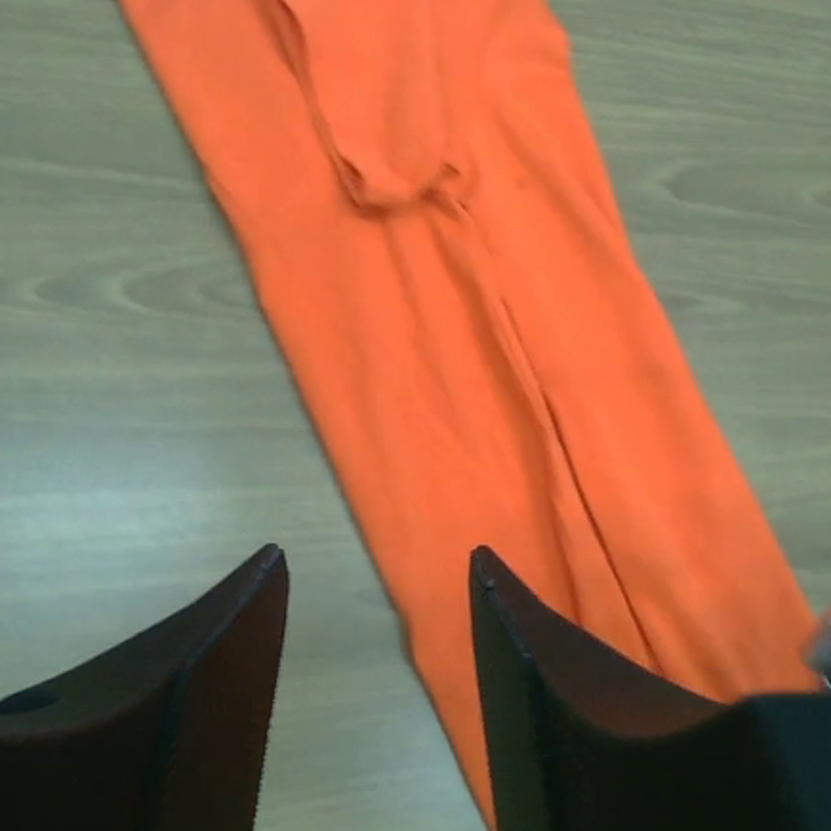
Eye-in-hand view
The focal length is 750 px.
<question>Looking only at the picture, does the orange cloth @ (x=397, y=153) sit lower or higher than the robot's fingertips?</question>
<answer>higher</answer>
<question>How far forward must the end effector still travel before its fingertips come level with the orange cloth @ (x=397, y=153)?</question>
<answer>about 10.4 inches</answer>
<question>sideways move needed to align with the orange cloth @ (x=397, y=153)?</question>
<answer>right 0.1 inches</answer>
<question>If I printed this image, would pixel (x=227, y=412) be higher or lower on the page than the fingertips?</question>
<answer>higher</answer>
